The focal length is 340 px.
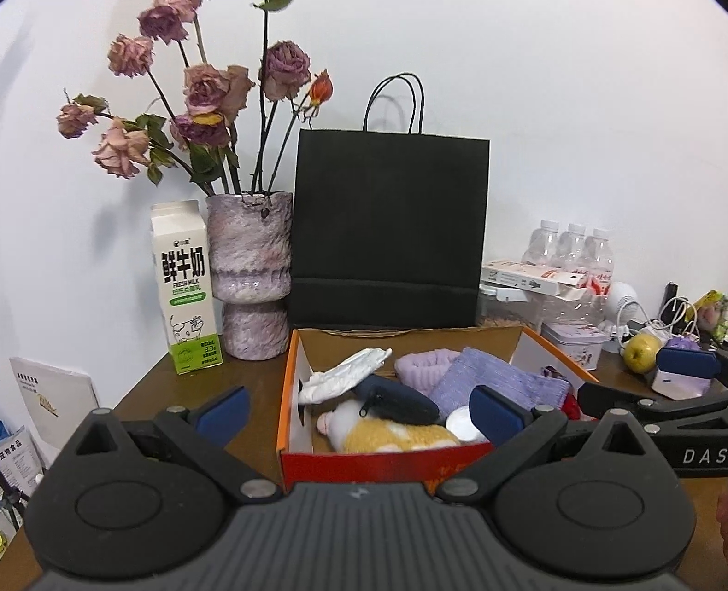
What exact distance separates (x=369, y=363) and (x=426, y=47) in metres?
0.499

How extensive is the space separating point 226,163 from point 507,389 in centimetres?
46.8

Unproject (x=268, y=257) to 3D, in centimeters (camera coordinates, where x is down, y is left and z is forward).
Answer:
(-5.0, 12.4, 43.2)

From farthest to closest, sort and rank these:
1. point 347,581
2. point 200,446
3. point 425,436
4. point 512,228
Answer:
point 512,228 > point 425,436 > point 200,446 > point 347,581

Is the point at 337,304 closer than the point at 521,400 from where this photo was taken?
No

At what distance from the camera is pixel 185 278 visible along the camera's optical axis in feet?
1.311

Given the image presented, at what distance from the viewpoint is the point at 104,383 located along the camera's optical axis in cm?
62.1

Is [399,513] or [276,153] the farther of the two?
[276,153]

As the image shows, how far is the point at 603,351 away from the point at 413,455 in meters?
0.520

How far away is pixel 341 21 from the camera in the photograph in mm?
434

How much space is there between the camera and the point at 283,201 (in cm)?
43.0

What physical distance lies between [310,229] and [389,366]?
0.206m

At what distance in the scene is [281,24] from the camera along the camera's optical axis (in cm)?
43.1

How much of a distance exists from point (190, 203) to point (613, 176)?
729mm

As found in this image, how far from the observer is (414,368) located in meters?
0.376

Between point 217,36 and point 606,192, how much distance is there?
2.495 ft

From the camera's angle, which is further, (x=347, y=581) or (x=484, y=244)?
(x=484, y=244)

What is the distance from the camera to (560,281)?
409 millimetres

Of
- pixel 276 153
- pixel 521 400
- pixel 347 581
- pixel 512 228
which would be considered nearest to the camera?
pixel 347 581

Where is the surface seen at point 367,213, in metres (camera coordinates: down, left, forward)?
(-0.104, -0.004, 0.428)

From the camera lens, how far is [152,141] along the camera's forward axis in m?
0.369

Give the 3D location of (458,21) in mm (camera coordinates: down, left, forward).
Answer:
(-468, -162, 431)

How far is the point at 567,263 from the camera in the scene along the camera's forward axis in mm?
530
